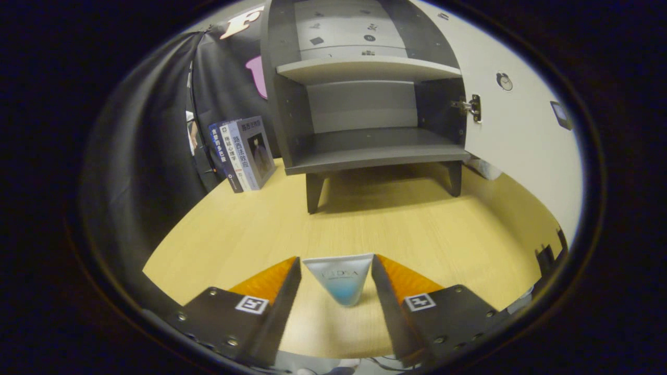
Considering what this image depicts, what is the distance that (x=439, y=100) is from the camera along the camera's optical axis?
297mm

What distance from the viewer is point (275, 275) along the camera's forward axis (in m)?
0.10

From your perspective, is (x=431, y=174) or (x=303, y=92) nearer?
(x=303, y=92)

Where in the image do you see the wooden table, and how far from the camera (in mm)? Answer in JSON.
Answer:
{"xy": [396, 229], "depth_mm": 287}

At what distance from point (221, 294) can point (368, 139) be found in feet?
1.29

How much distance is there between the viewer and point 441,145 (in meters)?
0.29

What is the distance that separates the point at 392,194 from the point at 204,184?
2.925 ft

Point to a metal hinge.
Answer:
(471, 108)

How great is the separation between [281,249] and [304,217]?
95 mm

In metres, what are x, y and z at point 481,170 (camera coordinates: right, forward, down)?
(0.429, 0.373, -0.082)

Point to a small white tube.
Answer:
(341, 284)

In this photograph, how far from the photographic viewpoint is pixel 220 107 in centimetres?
50.1

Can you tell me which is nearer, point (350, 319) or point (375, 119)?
point (350, 319)

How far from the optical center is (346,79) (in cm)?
35.6

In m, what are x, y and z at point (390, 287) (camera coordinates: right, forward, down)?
(0.033, 0.091, 0.068)

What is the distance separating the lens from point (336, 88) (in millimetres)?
407

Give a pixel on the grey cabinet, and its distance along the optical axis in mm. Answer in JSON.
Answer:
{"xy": [365, 104], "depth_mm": 438}

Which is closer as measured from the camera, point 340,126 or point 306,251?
point 306,251

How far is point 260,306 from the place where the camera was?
6.0cm

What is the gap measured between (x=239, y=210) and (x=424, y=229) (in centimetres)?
44.9

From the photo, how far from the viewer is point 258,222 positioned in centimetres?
35.9
